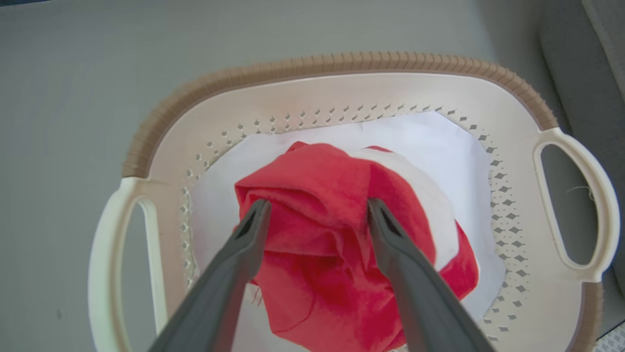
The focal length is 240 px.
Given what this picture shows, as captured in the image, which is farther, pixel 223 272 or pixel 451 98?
pixel 451 98

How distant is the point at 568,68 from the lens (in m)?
0.315

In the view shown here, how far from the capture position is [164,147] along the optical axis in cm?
13.5

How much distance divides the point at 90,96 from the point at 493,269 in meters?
0.477

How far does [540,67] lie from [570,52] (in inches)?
3.08

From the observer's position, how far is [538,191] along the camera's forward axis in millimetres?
187

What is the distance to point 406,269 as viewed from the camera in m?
0.070

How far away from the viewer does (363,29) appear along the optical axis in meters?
0.339

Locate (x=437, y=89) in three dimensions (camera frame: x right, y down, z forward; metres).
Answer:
(0.101, -0.079, 0.190)

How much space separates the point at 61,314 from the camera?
0.233 m

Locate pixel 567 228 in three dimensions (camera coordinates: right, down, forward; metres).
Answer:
(0.382, 0.062, 0.339)

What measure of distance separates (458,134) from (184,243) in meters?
0.254

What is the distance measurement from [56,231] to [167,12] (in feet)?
0.967

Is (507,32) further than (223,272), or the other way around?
(507,32)

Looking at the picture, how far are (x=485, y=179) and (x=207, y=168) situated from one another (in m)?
0.252

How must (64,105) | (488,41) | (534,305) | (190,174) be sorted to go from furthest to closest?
(488,41)
(64,105)
(534,305)
(190,174)

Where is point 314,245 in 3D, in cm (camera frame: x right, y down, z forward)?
(0.1, 2.7, 10.9)

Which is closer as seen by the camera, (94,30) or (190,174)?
(190,174)

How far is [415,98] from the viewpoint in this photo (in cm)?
20.1

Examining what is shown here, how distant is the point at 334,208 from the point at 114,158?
0.290 m

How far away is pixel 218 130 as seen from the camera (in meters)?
0.168

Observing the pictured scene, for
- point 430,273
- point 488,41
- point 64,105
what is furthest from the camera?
point 488,41

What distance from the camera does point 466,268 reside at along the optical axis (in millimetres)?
174
